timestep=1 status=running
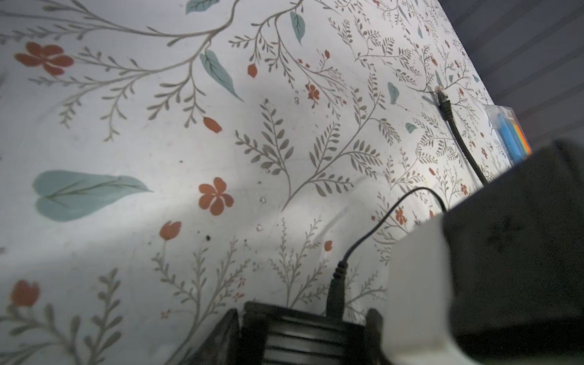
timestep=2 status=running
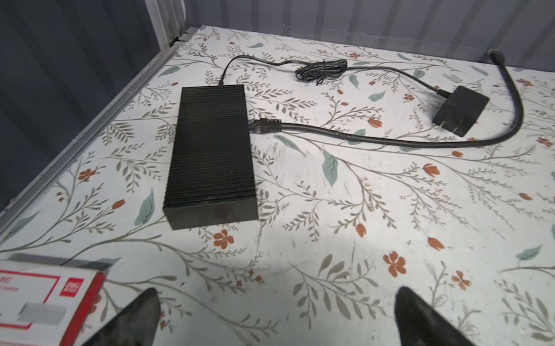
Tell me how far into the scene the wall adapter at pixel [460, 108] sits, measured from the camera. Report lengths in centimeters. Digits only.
24.8
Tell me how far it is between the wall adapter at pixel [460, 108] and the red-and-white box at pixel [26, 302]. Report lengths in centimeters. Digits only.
38.3
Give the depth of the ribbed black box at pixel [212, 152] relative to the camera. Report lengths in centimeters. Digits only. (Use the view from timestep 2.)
19.7
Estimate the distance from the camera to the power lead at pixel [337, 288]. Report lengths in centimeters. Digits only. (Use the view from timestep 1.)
11.3
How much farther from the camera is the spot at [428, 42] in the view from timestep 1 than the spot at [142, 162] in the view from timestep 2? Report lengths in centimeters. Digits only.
14.3
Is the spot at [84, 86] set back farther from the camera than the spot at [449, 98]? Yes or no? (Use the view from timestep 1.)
No.
